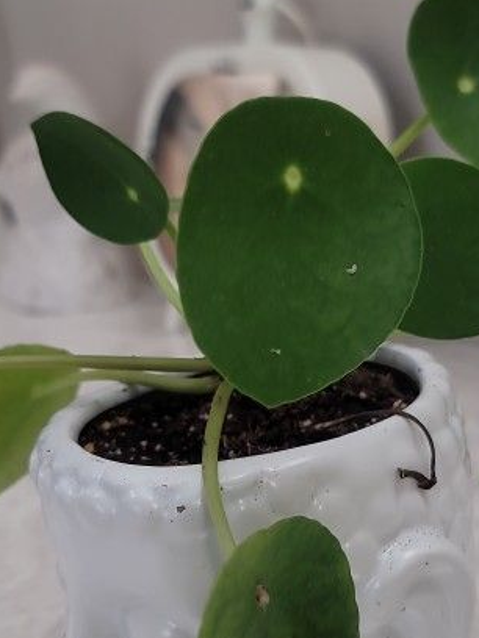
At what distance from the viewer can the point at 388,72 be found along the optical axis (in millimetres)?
908

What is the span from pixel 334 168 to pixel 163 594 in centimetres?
12

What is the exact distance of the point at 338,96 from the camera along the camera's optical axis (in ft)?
2.78

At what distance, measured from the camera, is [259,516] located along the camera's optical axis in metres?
0.31

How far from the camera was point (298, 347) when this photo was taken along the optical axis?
28 cm

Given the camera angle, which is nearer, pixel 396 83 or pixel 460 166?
pixel 460 166

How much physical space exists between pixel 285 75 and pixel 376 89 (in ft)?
0.22

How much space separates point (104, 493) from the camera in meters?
0.31

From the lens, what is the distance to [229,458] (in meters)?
0.32

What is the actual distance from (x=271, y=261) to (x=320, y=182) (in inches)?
0.9

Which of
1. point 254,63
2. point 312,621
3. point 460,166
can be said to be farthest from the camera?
point 254,63

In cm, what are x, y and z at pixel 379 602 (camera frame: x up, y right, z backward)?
(-8, 4, -31)

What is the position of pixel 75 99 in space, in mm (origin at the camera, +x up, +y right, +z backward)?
(195, -145, -1075)

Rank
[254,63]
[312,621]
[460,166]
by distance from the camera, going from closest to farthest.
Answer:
[312,621]
[460,166]
[254,63]

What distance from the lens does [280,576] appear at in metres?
0.28

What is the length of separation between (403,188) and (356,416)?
8cm

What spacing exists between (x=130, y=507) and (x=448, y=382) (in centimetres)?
11

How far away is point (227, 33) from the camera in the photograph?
42.3 inches

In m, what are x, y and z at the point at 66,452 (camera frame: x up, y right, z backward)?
(-0.04, -0.05, -0.34)

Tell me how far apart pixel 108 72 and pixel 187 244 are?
3.28 feet

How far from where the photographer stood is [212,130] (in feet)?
0.91

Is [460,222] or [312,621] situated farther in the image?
[460,222]

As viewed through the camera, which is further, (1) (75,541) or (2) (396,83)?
(2) (396,83)
